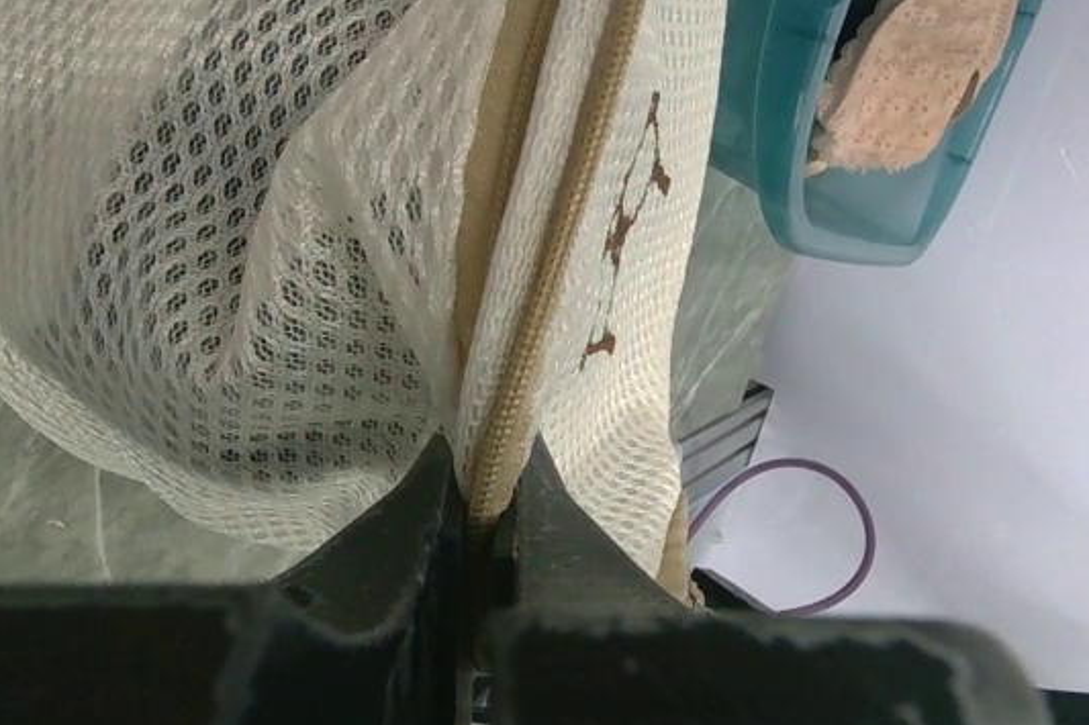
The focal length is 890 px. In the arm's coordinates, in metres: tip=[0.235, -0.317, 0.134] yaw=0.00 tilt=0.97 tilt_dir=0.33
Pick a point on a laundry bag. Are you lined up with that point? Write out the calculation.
Laundry bag: at (315, 115)
Spot straight below the gripper: (96, 225)
Offset right in the image ~ -0.011 m (measured parallel to the ground, though from here the point appears right of the landing spot)
Offset up in the image ~ 0.054 m
Image right, in the arm's axes = (cos(yaw), sin(yaw)) = (cos(0.00), sin(0.00)) = (1.000, 0.000)
Image up, in the arm's axes = (-sin(yaw), cos(yaw)) = (0.000, 1.000)
Move = offset right * image right + offset up * image up = -0.011 * (1.000, 0.000) + 0.054 * (0.000, 1.000) = (-0.011, 0.054) m
New position = tip + move = (0.235, -0.317) + (-0.011, 0.054) = (0.224, -0.263) m
Length of the move = sqrt((-0.011)**2 + 0.054**2) = 0.055 m
Lined up (within 0.02 m)? 0.055 >= 0.02, so no
